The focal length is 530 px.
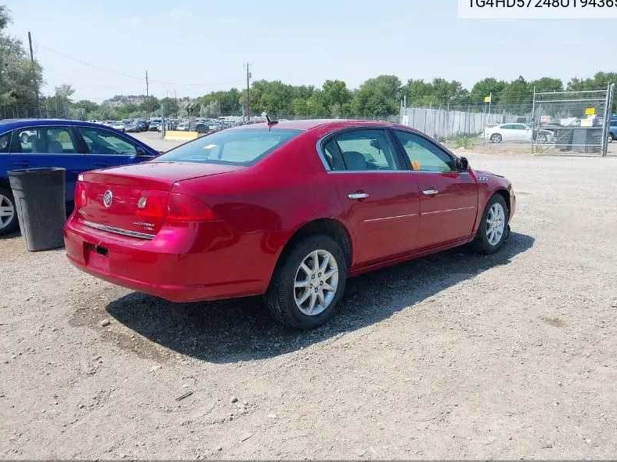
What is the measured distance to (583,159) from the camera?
2082 cm

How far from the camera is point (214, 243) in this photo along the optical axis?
11.3ft

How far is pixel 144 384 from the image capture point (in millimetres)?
3337

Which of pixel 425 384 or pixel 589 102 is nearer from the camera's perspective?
pixel 425 384

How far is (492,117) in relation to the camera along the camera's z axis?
45.3 m

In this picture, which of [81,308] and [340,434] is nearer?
[340,434]

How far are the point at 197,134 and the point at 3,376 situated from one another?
104ft

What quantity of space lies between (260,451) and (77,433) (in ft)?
3.28

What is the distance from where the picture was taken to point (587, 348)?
3.80 m

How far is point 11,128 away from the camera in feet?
23.7

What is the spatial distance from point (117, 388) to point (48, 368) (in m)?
0.60

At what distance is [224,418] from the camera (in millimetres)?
2973

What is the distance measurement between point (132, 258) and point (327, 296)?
4.98 ft

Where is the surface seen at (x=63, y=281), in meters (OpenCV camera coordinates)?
(-2.40, 0.49, 5.23)

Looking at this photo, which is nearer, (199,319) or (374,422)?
(374,422)

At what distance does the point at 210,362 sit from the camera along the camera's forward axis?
142 inches

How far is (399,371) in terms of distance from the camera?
136 inches

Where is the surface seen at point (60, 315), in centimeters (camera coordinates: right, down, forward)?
(-202, 69, 437)

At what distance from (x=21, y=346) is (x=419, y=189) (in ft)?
11.5

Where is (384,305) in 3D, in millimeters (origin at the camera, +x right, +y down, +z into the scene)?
(665, 650, 4645)

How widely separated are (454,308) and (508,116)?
43039 mm

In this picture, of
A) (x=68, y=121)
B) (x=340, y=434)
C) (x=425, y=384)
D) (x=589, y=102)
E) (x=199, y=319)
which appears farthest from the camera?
(x=589, y=102)

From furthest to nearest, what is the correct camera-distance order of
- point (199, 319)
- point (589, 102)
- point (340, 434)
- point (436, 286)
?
point (589, 102) > point (436, 286) > point (199, 319) > point (340, 434)
